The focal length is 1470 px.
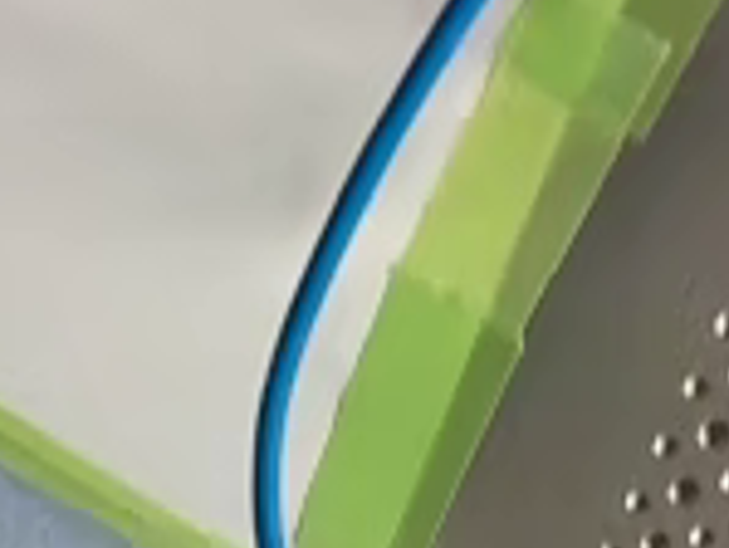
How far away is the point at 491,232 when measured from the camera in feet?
1.331

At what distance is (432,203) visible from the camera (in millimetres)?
410

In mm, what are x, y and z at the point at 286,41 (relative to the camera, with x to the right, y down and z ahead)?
(-21, -61, 397)

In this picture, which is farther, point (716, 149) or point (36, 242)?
point (36, 242)

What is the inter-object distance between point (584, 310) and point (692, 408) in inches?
1.53

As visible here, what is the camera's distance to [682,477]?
1.322ft

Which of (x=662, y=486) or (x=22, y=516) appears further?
(x=22, y=516)

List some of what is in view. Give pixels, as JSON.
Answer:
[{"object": "blue cable", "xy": [349, 203]}]

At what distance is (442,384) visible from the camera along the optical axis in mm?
429

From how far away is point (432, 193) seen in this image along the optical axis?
0.410 metres

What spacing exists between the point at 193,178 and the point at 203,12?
1.88 inches

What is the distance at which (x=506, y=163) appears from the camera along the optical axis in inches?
15.64

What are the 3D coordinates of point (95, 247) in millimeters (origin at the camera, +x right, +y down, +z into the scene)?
(-83, -8, 454)

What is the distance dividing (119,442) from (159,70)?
139 mm

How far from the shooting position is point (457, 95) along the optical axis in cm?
39.7

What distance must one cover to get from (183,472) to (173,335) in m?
0.055

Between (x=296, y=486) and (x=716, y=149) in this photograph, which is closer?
(x=716, y=149)

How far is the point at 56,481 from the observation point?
0.518 m
